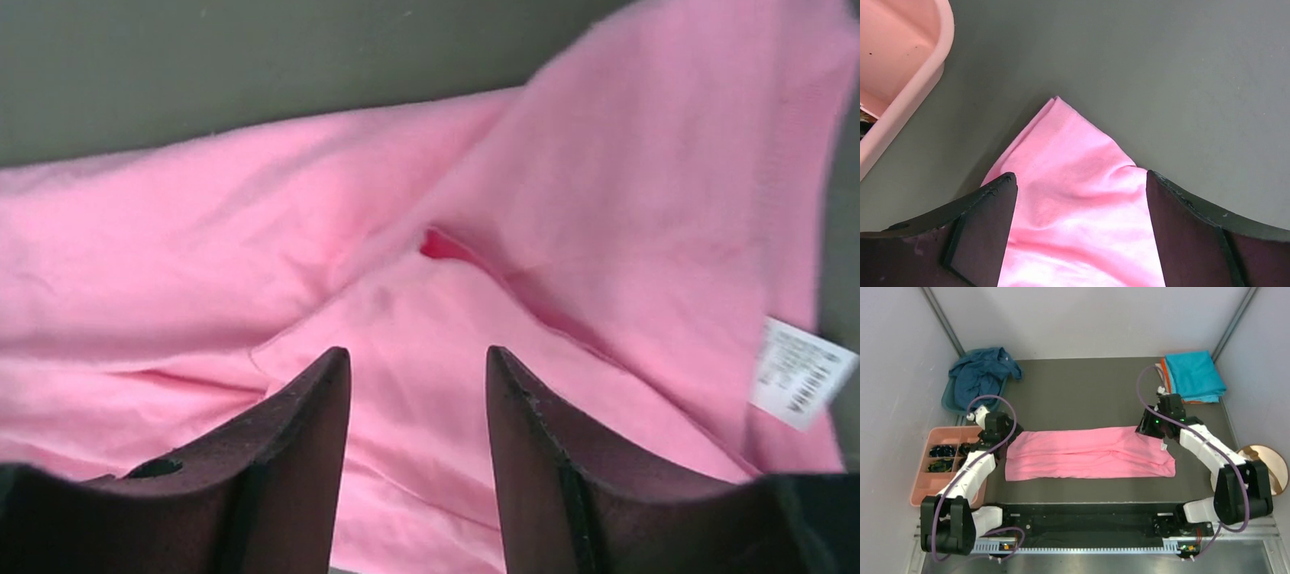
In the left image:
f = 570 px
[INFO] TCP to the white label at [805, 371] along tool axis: 1.4cm
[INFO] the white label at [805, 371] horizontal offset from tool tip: 12.5cm right
